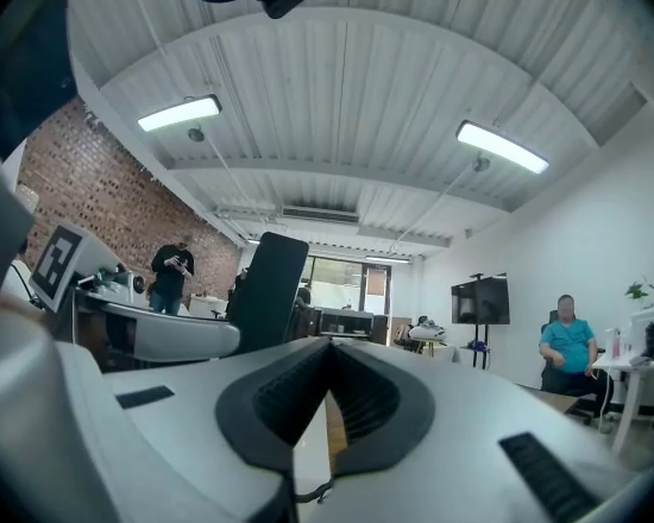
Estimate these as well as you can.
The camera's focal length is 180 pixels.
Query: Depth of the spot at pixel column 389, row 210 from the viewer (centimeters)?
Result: 315.8 cm.
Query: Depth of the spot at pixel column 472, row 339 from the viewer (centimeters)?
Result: 262.6 cm.
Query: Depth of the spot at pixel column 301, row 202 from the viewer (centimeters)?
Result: 328.0 cm.
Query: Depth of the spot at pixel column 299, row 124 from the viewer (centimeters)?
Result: 171.6 cm.
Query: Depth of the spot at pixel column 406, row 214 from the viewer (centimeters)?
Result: 320.2 cm.
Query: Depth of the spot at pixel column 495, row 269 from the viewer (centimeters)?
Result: 247.4 cm.
